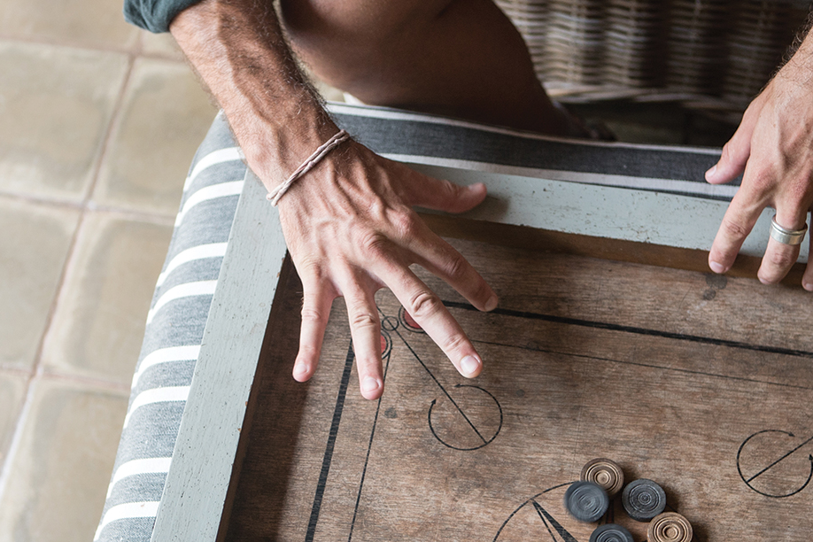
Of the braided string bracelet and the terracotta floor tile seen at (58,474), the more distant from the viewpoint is the terracotta floor tile.
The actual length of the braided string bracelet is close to 7.3 centimeters.
